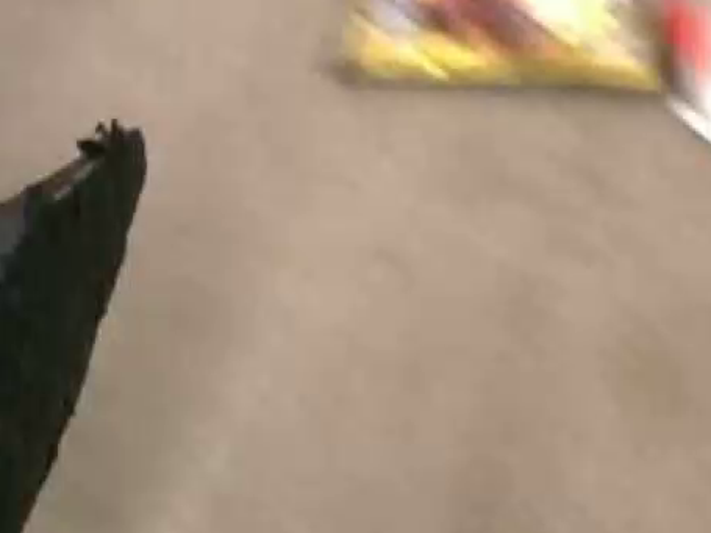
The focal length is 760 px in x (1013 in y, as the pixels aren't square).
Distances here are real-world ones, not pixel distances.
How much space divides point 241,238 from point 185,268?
3.4 centimetres

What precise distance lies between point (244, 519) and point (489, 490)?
0.371ft

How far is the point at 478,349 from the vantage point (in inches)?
15.09

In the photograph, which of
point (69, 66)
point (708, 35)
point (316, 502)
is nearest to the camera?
point (316, 502)

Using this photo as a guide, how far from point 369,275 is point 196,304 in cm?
9.9

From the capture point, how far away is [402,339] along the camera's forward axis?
39.5 cm

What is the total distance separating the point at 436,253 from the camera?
16.44 inches

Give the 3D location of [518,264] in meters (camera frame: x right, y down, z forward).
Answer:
(0.087, -0.001, 0.403)

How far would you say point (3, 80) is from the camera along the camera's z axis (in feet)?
1.92

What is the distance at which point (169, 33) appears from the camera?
0.57 m

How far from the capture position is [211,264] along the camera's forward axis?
1.470ft

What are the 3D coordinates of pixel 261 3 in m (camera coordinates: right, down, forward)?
(-0.070, -0.150, 0.570)

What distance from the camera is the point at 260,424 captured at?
1.274 feet

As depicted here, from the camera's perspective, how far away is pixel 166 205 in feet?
1.58

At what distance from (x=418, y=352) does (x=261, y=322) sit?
0.288ft

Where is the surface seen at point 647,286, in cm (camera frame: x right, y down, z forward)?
(14.8, 0.8, 37.9)

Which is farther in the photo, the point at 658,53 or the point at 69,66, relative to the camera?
the point at 69,66

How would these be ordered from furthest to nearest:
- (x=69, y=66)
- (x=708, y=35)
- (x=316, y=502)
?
(x=69, y=66)
(x=708, y=35)
(x=316, y=502)

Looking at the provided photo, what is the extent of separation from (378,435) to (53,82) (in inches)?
13.74

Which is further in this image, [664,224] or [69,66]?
[69,66]

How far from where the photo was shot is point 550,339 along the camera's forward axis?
14.82 inches

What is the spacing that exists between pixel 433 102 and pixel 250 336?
161 mm

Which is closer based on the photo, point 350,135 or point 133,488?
point 133,488
